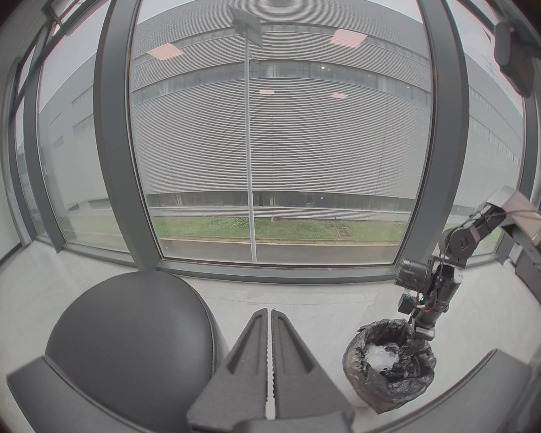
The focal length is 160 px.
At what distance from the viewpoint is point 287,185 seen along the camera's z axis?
2.221 feet

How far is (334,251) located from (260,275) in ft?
1.280

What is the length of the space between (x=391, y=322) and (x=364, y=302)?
35.0cm

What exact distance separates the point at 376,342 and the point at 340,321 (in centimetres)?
24.1

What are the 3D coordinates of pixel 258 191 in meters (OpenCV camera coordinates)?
(-0.049, -0.107, 0.693)

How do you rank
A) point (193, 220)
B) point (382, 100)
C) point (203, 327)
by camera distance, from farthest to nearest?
point (193, 220), point (382, 100), point (203, 327)

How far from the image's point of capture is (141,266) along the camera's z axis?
28.00 inches

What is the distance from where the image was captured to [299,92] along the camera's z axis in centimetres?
52.9

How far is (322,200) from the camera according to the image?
2.287 ft

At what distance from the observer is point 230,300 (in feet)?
2.241

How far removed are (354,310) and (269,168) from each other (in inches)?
28.16

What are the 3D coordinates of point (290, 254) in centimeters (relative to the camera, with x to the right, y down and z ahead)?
(10.2, 19.2, 81.4)

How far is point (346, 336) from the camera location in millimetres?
510

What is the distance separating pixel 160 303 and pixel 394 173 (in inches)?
35.38

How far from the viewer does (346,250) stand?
0.791 m

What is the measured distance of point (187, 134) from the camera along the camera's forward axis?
603 millimetres

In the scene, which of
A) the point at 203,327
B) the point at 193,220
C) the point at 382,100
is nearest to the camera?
the point at 203,327

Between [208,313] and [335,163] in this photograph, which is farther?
[335,163]

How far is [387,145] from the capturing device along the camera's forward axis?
580mm

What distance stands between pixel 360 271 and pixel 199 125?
1.030 meters

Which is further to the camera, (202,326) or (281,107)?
(281,107)

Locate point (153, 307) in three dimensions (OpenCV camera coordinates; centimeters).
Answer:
(-17.0, 13.1, 18.6)
